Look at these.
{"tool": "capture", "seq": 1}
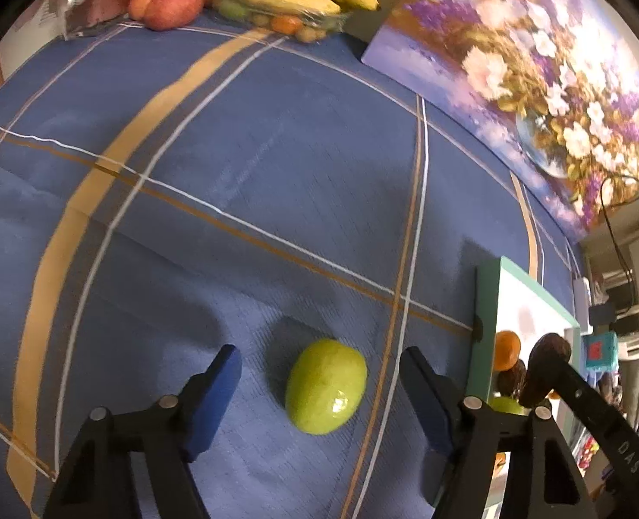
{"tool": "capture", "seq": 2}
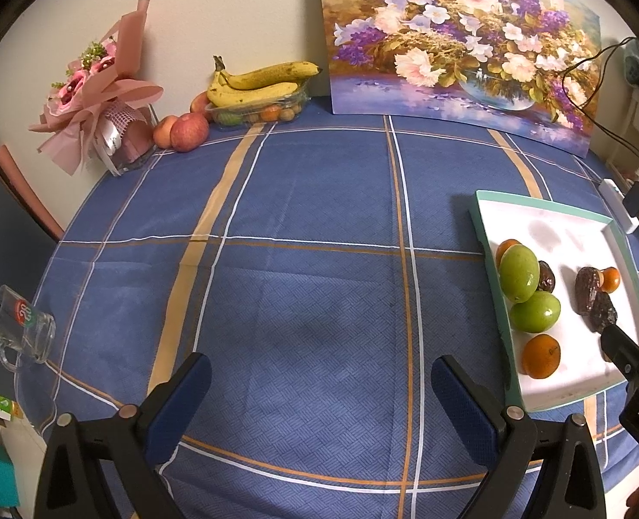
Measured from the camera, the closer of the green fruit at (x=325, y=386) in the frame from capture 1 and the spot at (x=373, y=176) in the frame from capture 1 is the green fruit at (x=325, y=386) in the frame from capture 1.
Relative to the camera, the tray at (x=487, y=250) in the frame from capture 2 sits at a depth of 21.6 cm.
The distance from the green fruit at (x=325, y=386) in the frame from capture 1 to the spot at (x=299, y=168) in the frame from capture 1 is 14.3 cm.
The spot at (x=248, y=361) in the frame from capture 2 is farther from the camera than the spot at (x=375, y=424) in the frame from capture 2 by 3.8 cm.
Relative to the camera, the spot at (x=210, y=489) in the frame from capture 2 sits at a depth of 13.9 cm.
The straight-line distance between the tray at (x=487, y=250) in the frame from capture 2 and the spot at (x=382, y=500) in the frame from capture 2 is 23.4 cm.
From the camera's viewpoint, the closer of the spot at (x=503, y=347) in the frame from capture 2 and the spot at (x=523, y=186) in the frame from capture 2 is the spot at (x=503, y=347) in the frame from capture 2.
